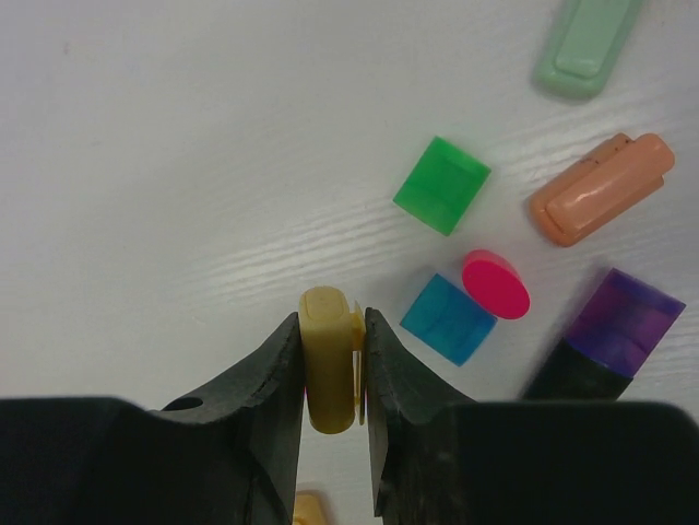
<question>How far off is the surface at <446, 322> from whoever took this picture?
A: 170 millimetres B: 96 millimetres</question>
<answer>A</answer>
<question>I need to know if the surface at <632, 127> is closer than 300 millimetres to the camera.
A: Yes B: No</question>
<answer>A</answer>
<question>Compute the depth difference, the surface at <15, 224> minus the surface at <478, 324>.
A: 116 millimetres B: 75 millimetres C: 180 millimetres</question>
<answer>B</answer>
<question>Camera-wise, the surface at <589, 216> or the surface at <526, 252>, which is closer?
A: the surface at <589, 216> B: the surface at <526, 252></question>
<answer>A</answer>
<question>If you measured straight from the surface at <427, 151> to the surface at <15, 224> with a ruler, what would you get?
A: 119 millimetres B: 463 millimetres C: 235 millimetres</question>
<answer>C</answer>
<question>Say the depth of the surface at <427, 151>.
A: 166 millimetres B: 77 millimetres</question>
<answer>A</answer>
